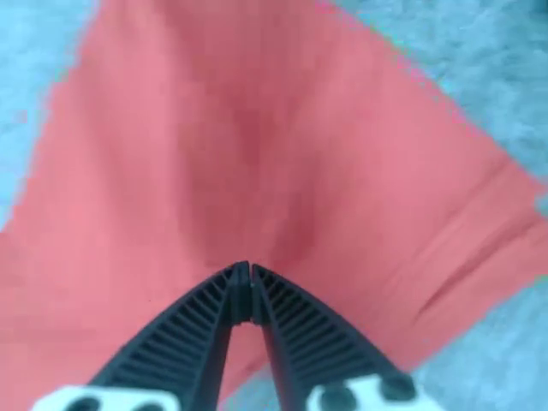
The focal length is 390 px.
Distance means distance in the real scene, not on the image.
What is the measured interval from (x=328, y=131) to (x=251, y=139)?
0.114 ft

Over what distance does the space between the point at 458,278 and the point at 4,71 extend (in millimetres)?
243

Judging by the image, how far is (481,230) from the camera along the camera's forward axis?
0.514 feet

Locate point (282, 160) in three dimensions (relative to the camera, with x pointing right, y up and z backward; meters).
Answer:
(0.004, 0.020, -0.173)

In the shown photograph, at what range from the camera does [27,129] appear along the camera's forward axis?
0.20 meters

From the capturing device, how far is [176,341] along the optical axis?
0.301ft

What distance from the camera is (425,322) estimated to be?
159 millimetres

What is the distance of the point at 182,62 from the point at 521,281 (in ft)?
0.57

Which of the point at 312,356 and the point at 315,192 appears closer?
the point at 312,356

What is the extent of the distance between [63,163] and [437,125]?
0.18 meters

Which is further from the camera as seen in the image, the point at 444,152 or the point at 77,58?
the point at 77,58

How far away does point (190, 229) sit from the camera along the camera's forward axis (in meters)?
0.18

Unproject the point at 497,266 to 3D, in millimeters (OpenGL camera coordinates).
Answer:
(90, -24, -155)

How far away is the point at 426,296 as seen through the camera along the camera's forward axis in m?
0.16

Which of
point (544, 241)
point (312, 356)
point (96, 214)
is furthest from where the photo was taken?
point (96, 214)

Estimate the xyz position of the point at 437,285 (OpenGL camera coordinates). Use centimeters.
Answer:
(6.8, -3.3, -15.9)

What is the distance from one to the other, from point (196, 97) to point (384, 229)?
0.10m

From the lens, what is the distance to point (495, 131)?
6.18 inches

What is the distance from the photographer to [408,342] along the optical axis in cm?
16.0

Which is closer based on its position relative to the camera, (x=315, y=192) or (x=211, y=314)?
(x=211, y=314)

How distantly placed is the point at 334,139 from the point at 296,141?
0.054 feet

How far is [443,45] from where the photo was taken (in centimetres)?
16.2

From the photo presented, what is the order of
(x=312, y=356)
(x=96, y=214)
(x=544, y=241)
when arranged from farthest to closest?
1. (x=96, y=214)
2. (x=544, y=241)
3. (x=312, y=356)
